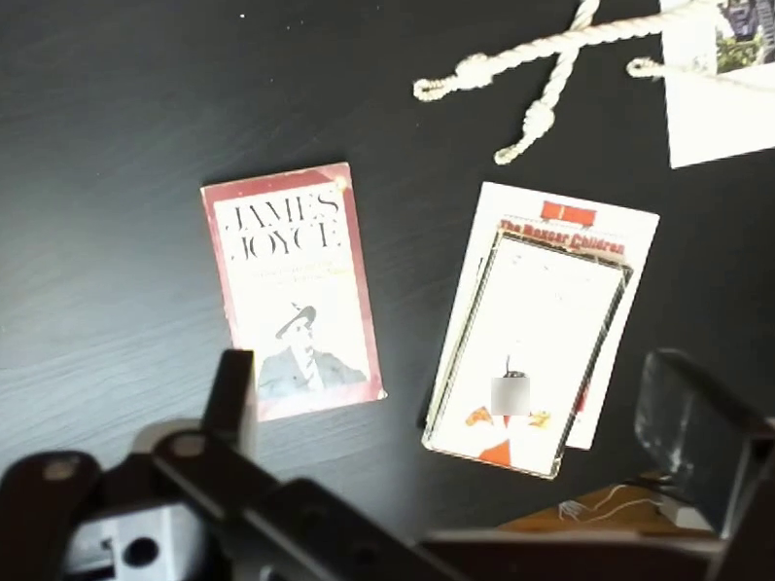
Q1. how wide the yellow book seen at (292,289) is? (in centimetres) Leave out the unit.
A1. 10.9

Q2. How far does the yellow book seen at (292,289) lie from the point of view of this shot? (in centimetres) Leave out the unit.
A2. 53.6

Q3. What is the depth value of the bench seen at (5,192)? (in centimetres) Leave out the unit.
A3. 50.3

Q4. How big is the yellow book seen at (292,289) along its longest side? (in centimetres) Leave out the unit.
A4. 18.6

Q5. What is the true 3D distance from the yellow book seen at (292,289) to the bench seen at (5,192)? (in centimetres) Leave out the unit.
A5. 21.5

